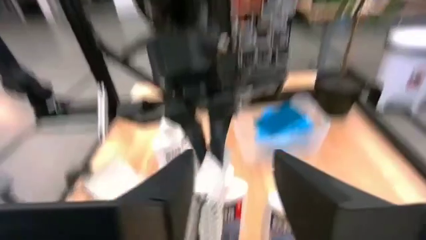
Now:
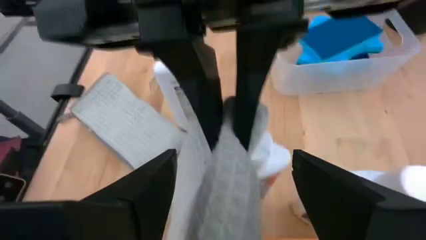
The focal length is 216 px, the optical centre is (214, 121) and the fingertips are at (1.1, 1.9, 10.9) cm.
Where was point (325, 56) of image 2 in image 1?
[273, 133]
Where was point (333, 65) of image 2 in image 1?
[280, 140]
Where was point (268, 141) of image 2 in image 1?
[231, 173]
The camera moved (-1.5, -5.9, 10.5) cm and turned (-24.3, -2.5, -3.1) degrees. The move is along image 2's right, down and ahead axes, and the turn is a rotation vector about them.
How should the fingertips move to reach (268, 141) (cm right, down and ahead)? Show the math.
Same point in image 1: (231, 173)
Lens distortion: small
Corrected for the turn = (231, 173) rotated by (24.3, 2.5, 3.1) degrees = (240, 81)
Parallax in y = 81 − 141 = -60 px
Pixels from centre = 81 − 121 = -40 px
Depth = (focal length × move down − pixels from centre × move ahead) / parallax = (216 × (-5.9) − (-40) × 10.5) / (-60) = (-1274.4 − (-420)) / (-60) = -854.4 / (-60) = 14.2 cm
Right of the camera = (x − centre x) × depth / focal length = (268 − 214) × 14.2 / 216 = 3.5 cm
Down from the camera = (y − centre y) × depth / focal length = (141 − 121) × 14.2 / 216 = 1.3 cm
Offset = (right, down, depth) − fingertips = (3.5, 1.3, 14.2) − (1.1, 1.9, 10.9) = (2.4, -0.6, 3.3) cm
Between the fingers? no
